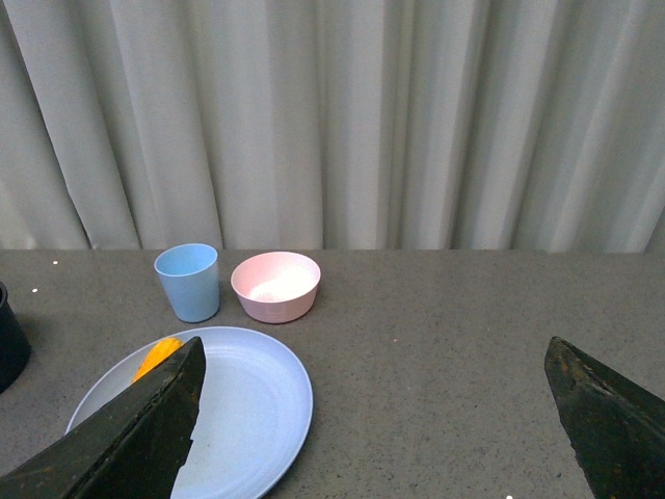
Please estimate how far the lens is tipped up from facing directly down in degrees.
61

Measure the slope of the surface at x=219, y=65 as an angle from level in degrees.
89

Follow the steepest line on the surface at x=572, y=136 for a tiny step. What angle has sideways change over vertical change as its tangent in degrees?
0

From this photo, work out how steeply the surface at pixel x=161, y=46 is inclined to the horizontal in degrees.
87

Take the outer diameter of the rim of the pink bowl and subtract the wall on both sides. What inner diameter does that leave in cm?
11.8

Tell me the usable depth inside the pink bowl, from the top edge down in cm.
4.4

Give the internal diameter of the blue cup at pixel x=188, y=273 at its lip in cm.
7.5

